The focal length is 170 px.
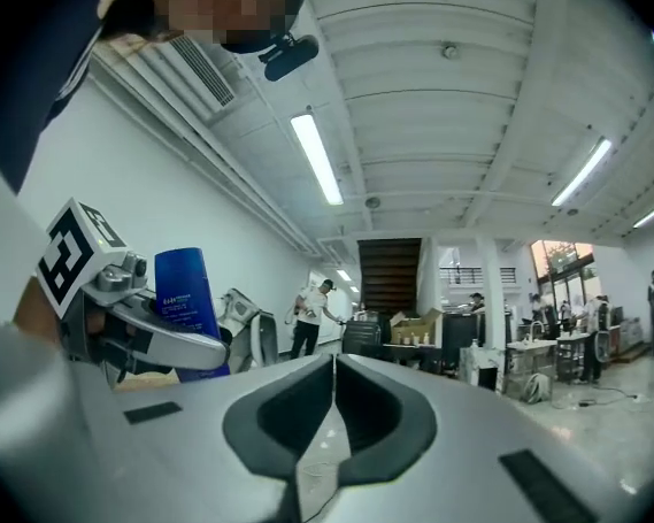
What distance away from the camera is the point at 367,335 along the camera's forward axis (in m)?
2.75

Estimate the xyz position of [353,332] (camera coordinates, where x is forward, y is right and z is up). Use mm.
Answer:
(2817, 452, -1225)

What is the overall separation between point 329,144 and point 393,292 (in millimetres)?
3574

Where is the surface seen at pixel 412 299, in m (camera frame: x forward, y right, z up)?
(3.992, 2.123, -0.940)

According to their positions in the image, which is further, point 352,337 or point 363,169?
point 352,337

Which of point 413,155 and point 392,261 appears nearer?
point 413,155

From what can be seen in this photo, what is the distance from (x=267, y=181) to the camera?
92.27 inches

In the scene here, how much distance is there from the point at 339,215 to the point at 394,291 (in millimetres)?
2376

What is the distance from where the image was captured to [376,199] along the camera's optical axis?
2038mm

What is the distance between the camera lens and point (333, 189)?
1922mm

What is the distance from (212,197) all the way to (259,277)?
4.621 feet

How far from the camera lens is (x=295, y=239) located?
133.71 inches

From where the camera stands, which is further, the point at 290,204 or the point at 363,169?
the point at 290,204

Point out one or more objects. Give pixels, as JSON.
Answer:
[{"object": "bottle", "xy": [189, 299]}]

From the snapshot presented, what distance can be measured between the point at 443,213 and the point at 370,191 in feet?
4.37

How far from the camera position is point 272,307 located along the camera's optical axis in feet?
10.00

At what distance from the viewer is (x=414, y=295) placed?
3940 mm

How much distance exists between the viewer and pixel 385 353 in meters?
2.03
